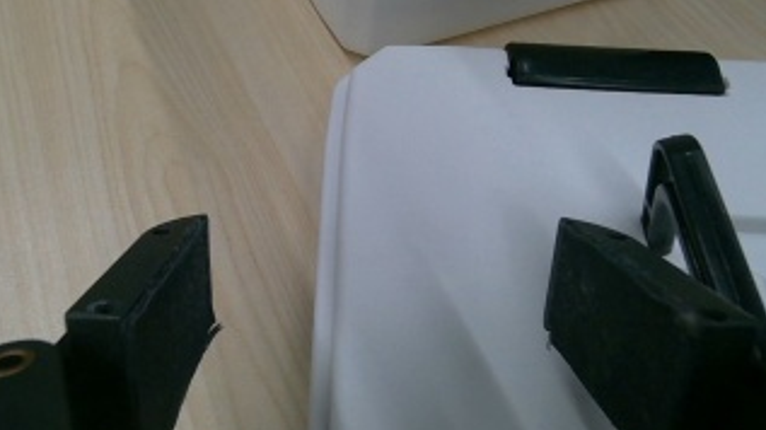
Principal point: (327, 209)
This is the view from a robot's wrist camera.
What are the camera-frame x, y, z coordinates of the black latch, in mm? The axes are x right, y down, z forward.
=> (91, -45, 165)
